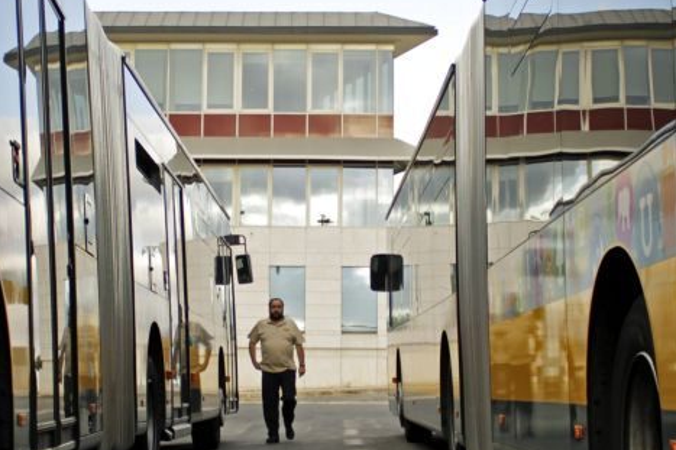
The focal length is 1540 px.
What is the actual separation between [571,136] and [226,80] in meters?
37.3

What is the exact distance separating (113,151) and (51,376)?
131 inches

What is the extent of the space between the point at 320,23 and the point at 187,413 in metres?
30.0

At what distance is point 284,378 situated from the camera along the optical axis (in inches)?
756

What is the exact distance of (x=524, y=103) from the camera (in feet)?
27.1

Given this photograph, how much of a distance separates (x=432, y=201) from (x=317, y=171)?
98.2 feet

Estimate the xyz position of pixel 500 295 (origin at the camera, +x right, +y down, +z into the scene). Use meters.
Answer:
(1.00, 0.44, 9.49)

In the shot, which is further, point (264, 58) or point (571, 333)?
point (264, 58)

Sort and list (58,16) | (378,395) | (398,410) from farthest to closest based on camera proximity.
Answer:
(378,395) → (398,410) → (58,16)

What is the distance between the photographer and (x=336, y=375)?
43021mm

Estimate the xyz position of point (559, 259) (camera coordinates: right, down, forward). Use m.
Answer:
(1.07, 0.17, 7.44)

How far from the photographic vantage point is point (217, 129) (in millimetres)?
43663

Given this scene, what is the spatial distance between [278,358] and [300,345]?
2.78 ft

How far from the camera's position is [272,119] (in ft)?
144

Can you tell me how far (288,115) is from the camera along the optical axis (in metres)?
43.9

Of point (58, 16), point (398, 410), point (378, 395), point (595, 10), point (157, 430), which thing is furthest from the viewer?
point (378, 395)

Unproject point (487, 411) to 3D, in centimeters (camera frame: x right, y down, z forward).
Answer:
(98, 123, 1014)

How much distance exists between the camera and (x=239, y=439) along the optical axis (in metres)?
20.5

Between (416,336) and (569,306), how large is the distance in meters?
9.03

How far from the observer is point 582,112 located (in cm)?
677

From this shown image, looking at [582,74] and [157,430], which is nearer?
[582,74]

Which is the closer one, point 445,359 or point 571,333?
point 571,333

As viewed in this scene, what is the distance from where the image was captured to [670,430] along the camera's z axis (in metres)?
5.34
